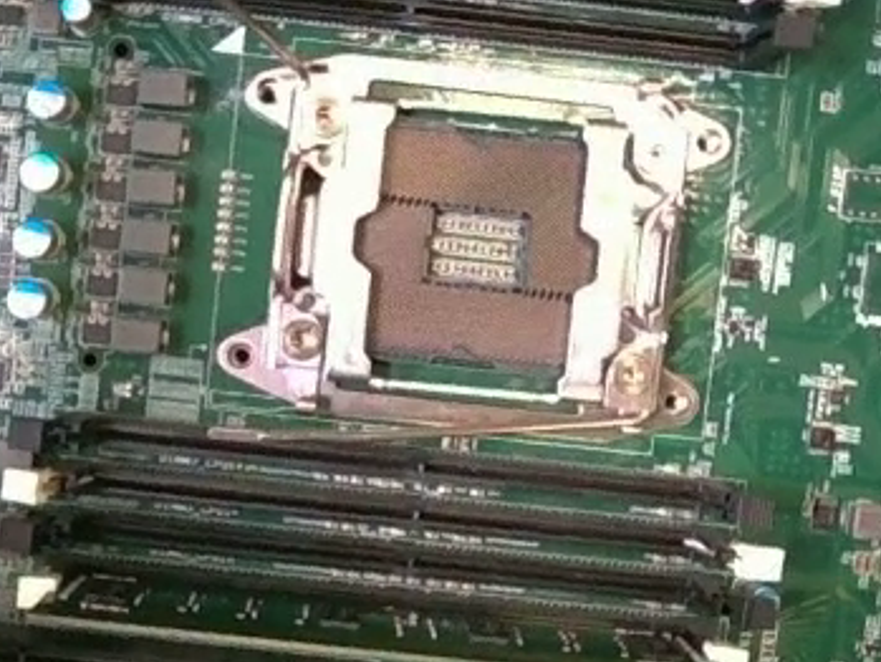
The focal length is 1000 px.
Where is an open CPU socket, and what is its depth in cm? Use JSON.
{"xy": [468, 248], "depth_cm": 21.6}
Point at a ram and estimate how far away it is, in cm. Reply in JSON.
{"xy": [382, 627], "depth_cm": 19.9}
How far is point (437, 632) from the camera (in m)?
0.200
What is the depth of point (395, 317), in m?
0.214
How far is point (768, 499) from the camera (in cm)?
21.8
